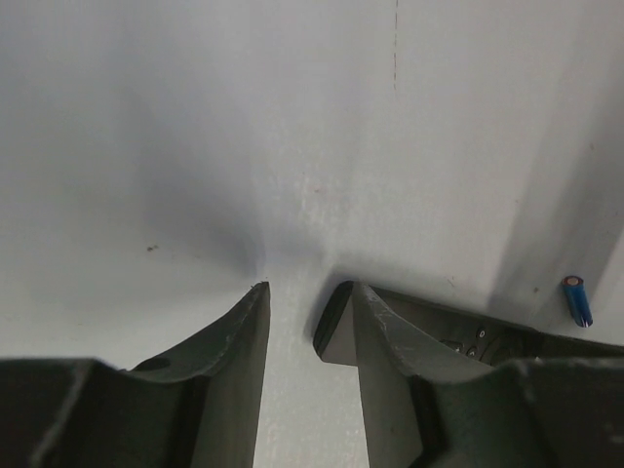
* **camera range to the point at <268, 427>:** 18.3 centimeters
* **camera range to the point at <77, 353>:** 13.5 centimeters
* **camera range to the point at <535, 330>:** 22.8 centimeters
* **camera range to the point at <137, 297>:** 13.7 centimeters
* **camera range to the point at <97, 168>:** 11.8 centimeters
* **camera range to the point at <293, 401>:** 18.4 centimeters
* **the point at <97, 168> / the point at <268, 427> distance:** 13.9 centimeters
* **estimated depth of the point at <7, 272>:** 11.8 centimeters
